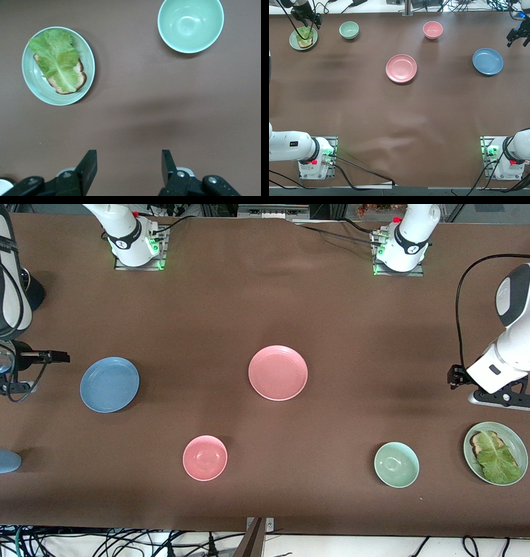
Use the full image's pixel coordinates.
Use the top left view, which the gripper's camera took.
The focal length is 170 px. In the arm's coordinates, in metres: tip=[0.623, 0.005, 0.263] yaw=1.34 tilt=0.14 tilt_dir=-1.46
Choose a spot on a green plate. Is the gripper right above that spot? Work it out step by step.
Green plate: pixel (88, 62)
Where the gripper would land: (149, 104)
Offset right in the picture ≈ -0.159 m
Offset up in the picture ≈ 0.108 m
Picture right, in the arm's axes = (cos(yaw), sin(yaw)) = (cos(1.34), sin(1.34)) = (0.229, 0.973)
Picture up, in the arm's axes = (-sin(yaw), cos(yaw)) = (-0.973, 0.229)
Move = offset right · picture right + offset up · picture up = -0.159 · (0.229, 0.973) + 0.108 · (-0.973, 0.229) = (-0.141, -0.130) m
Goal = tip + move = (0.623, 0.005) + (-0.141, -0.130) = (0.482, -0.125) m
Length of the move = √((-0.141)² + (-0.130)²) = 0.192 m
Lined up (within 0.02 m)? 0.192 ≥ 0.02, so no
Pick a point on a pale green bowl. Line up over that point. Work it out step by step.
Pale green bowl: pixel (190, 19)
Where the gripper would land: (149, 104)
Offset right in the picture ≈ 0.098 m
Offset up in the picture ≈ 0.201 m
Picture right, in the arm's axes = (cos(yaw), sin(yaw)) = (cos(1.34), sin(1.34)) = (0.229, 0.973)
Picture up, in the arm's axes = (-sin(yaw), cos(yaw)) = (-0.973, 0.229)
Move = offset right · picture right + offset up · picture up = 0.098 · (0.229, 0.973) + 0.201 · (-0.973, 0.229) = (-0.173, 0.141) m
Goal = tip + move = (0.623, 0.005) + (-0.173, 0.141) = (0.450, 0.146) m
Length of the move = √((-0.173)² + 0.141²) = 0.223 m
Lined up already (within 0.02 m)? 0.223 ≥ 0.02, so no
